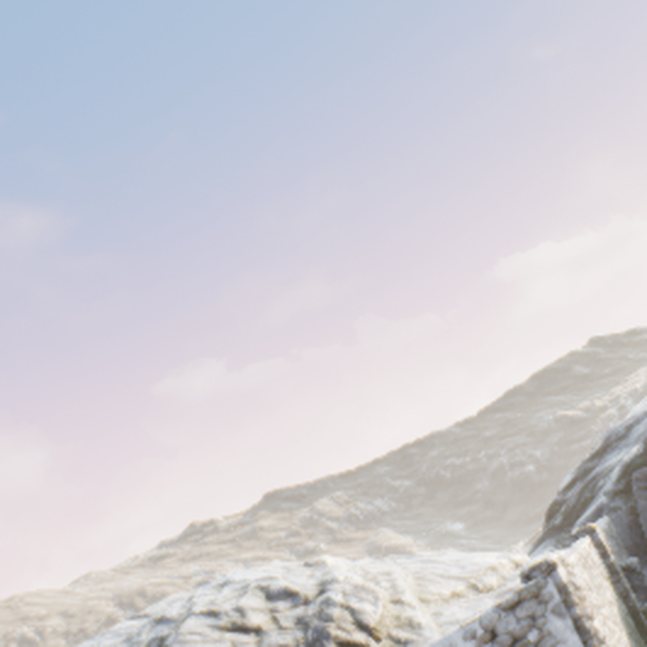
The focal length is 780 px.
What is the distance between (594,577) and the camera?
53.4 feet

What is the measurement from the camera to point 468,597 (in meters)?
23.9

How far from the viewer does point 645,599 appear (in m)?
19.6

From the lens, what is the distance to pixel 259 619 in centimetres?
2132

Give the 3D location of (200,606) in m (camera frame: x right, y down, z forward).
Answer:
(-3.29, 7.92, 23.60)

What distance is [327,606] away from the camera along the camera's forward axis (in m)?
20.6

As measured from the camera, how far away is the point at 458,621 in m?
19.7

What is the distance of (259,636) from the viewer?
66.7 feet

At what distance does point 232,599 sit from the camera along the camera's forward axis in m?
23.2

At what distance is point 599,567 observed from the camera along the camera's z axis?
17.4m
